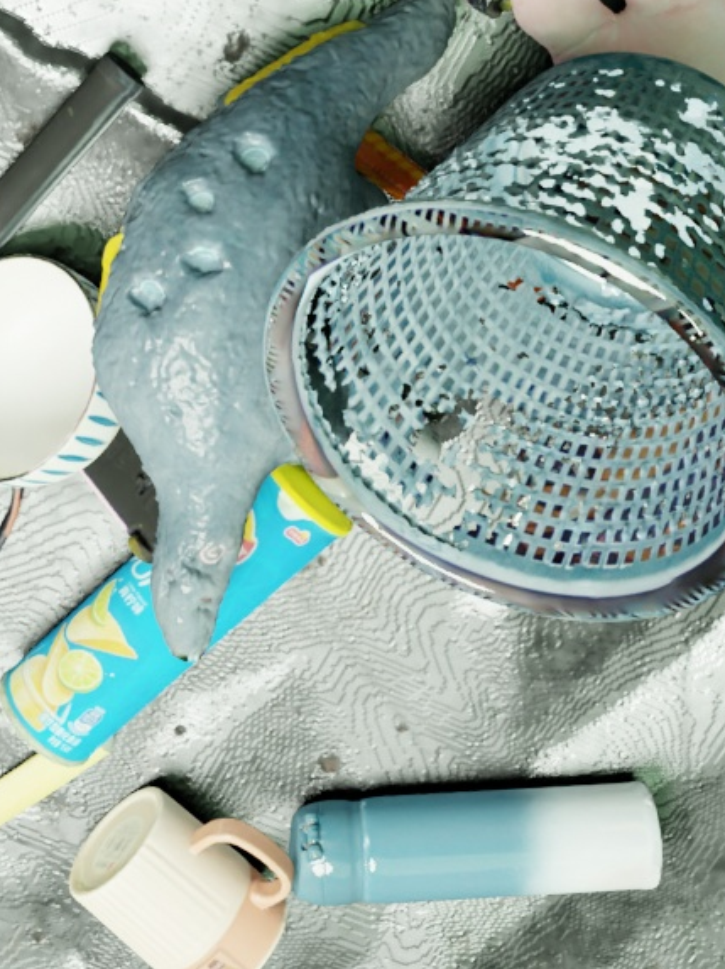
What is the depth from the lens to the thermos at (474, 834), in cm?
93.5
